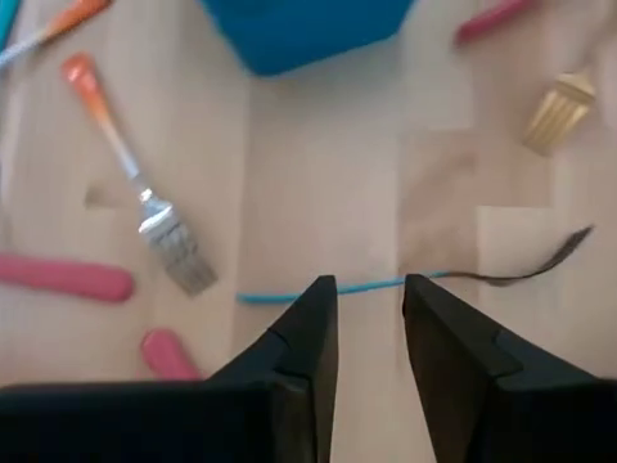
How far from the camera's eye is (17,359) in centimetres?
24.2

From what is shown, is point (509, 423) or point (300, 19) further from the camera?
point (300, 19)

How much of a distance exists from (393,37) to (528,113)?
0.321ft

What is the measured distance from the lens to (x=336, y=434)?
0.747 feet

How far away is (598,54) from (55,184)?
351 millimetres

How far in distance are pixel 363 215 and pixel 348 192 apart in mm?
16

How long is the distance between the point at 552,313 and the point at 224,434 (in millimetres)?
249

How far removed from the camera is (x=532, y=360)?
6.1cm

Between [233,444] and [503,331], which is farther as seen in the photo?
[503,331]

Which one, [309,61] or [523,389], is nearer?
[523,389]

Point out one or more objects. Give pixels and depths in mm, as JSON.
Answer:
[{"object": "orange-handled fork", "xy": [140, 180], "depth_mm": 256}, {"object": "blue-handled fork", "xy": [365, 288], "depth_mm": 240}, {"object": "pink handle", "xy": [37, 277], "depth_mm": 243}]

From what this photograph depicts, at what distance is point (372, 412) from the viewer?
0.23 metres

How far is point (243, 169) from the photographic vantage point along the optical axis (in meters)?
0.26

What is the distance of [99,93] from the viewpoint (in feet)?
0.86

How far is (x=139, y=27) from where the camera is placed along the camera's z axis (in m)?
0.27

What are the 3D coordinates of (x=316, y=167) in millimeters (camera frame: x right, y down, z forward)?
(5, -39, 253)

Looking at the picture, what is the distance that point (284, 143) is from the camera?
257 mm

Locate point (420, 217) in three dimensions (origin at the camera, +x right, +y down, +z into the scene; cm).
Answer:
(6.7, -0.8, 24.6)
